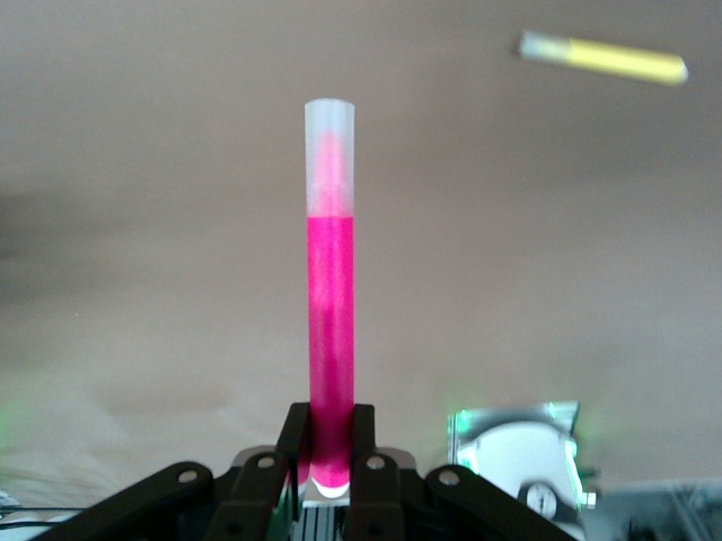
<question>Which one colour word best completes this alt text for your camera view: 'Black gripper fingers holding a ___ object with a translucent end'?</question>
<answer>Pink</answer>
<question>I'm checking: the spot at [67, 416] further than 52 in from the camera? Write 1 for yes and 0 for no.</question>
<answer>0</answer>
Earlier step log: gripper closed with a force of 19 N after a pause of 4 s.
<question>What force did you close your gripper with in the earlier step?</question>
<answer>I closed my gripper with a force of 19 N.</answer>
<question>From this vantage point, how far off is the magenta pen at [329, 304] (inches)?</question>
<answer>5.5</answer>
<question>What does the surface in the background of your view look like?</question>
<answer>It is a plain, greyish-beige surface.</answer>
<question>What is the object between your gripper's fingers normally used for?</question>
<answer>Writing or drawing</answer>
